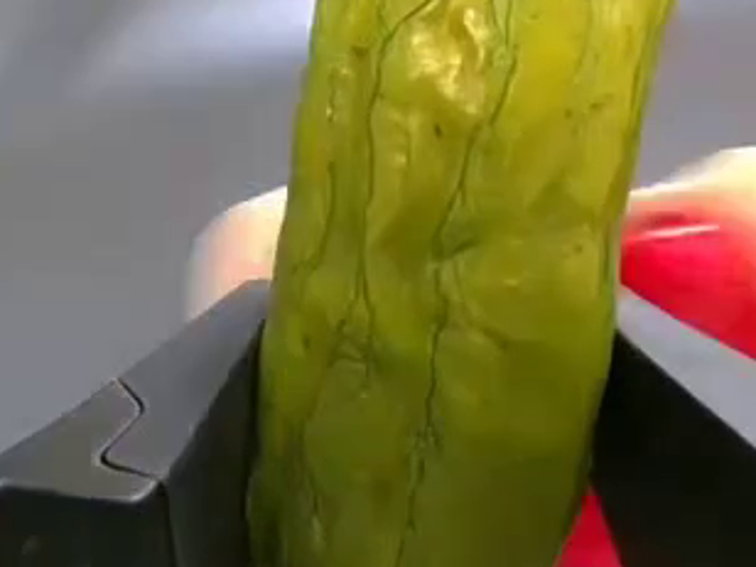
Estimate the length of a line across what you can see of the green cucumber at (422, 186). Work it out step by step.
Physical size ≈ 3.2 cm
Edges: (294, 163), (620, 222)
Apparent size = √((620 − 294)² + (222 − 163)²) = 331 px
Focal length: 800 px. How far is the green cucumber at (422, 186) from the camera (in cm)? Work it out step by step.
Depth = focal length × physical size ÷ apparent size = 800 × 3.2 ÷ 331 = 7.7 cm
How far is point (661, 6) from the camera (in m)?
0.079
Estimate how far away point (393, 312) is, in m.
0.074
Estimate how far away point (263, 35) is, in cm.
35.6
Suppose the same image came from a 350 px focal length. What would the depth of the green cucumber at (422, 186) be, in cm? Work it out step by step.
Depth = focal length × physical size ÷ apparent size = 350 × 3.2 ÷ 331 = 3.4 cm
